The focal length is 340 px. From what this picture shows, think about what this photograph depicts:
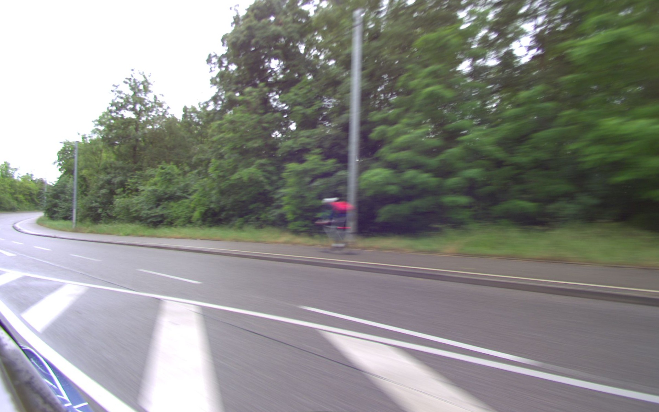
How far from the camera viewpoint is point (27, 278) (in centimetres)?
793

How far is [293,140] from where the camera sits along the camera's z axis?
18.7 metres

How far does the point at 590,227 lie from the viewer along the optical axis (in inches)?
386

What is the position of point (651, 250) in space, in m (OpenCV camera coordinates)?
(7.31, 1.00, 7.66)

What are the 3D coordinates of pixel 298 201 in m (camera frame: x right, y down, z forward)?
(-1.17, -0.17, 15.32)

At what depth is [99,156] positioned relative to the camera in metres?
43.7

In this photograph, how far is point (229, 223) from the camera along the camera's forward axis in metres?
20.9

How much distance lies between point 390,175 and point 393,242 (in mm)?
2174

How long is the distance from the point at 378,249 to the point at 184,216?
57.4ft

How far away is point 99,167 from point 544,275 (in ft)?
162

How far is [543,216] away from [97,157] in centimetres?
4932

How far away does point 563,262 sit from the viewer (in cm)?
804

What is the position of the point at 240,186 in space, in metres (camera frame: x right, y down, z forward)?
(-5.41, -1.11, 21.98)

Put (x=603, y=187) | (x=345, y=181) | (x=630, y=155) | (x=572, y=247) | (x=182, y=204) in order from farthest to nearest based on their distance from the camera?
(x=182, y=204)
(x=345, y=181)
(x=603, y=187)
(x=630, y=155)
(x=572, y=247)

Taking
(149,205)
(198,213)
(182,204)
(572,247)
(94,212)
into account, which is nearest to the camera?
(572,247)

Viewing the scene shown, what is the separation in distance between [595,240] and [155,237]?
21.9 metres

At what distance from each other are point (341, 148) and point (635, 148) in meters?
11.1

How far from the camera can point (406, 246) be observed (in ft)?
35.5

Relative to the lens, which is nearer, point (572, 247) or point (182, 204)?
point (572, 247)

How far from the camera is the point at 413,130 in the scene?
34.9ft

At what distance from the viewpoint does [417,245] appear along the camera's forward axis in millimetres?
10709

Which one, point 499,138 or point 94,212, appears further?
point 94,212

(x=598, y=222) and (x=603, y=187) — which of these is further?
(x=598, y=222)
